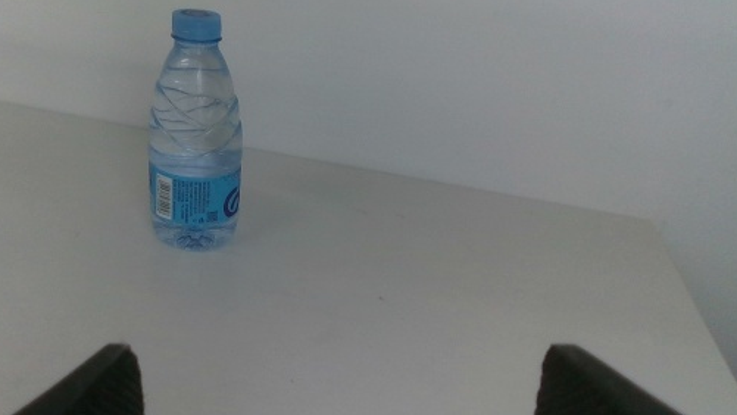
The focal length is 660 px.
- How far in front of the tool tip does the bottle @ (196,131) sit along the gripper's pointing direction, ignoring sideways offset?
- 32.9 cm
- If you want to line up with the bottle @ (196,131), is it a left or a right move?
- left
